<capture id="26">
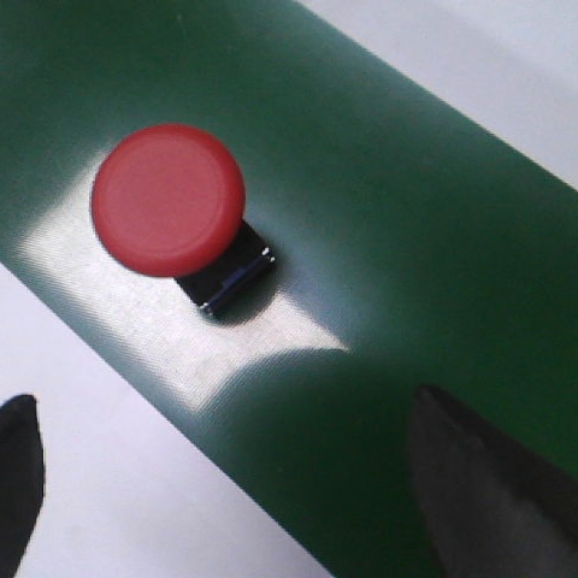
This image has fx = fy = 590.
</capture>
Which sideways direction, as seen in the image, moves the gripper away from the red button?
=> right
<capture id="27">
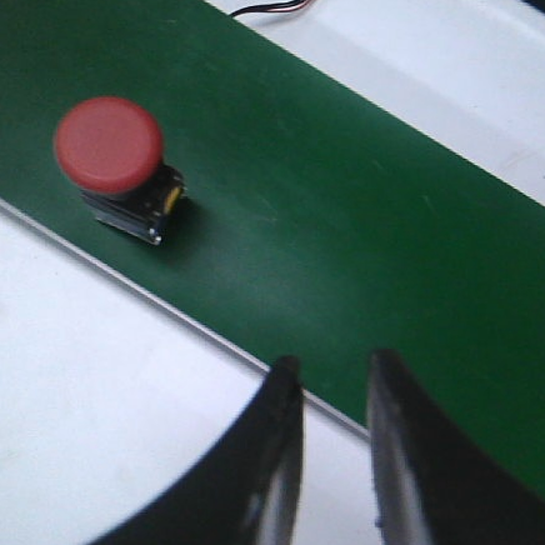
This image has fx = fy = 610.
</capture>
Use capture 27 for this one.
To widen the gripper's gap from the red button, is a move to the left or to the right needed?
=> right
